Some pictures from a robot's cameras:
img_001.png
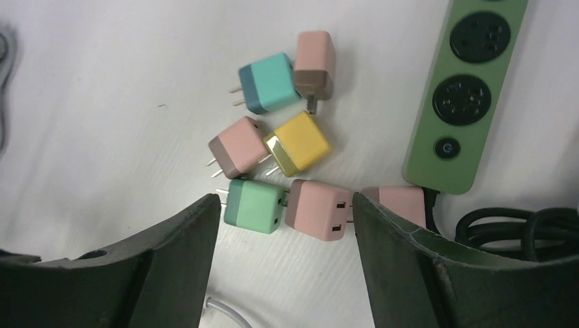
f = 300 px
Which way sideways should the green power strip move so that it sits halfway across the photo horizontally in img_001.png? Left
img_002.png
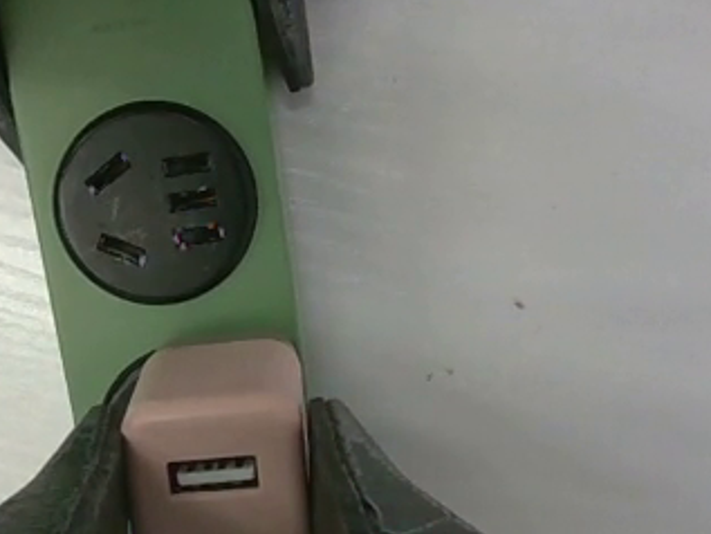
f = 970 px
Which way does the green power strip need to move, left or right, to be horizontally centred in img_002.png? Right
